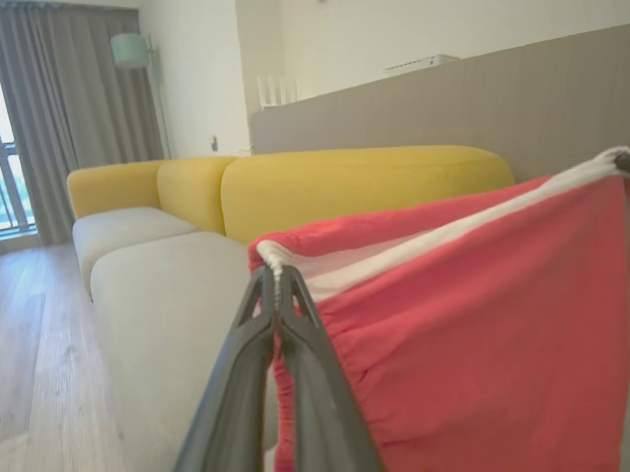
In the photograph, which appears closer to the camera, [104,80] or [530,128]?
[530,128]

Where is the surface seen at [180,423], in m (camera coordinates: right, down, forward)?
(-0.194, 0.274, 0.431)

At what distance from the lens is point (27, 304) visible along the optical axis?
1543mm

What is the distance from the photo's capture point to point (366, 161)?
0.849 metres

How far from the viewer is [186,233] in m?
1.445

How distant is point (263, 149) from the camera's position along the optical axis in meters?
1.723

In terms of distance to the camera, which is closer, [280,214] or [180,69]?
[280,214]

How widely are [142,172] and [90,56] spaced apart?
144.4 centimetres

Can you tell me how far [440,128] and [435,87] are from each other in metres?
0.113

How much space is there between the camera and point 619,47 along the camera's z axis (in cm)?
65.1

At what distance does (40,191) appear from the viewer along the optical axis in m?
2.613

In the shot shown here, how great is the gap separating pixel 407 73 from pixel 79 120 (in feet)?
10.041

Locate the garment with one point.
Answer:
(477, 315)

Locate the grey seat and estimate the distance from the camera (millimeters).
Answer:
(162, 309), 715 millimeters

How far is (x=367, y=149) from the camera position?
91.4cm

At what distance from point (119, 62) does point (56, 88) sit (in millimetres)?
676

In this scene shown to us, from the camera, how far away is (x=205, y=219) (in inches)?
65.81

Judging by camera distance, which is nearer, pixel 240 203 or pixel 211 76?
pixel 240 203

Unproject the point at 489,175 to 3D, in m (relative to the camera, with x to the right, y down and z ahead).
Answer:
(0.371, -0.129, 0.735)
